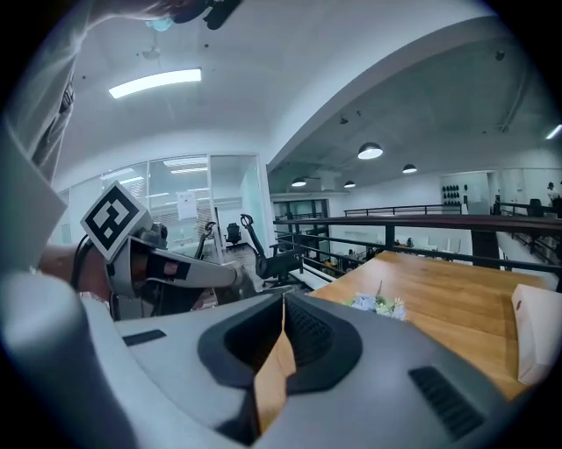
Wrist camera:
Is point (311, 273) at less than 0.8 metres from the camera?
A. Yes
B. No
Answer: B
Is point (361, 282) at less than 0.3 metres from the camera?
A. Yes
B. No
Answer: B
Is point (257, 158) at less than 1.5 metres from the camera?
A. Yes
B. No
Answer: B
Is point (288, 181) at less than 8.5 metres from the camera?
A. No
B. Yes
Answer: B
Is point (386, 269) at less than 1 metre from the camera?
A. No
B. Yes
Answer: B
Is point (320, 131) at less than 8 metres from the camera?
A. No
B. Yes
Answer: B
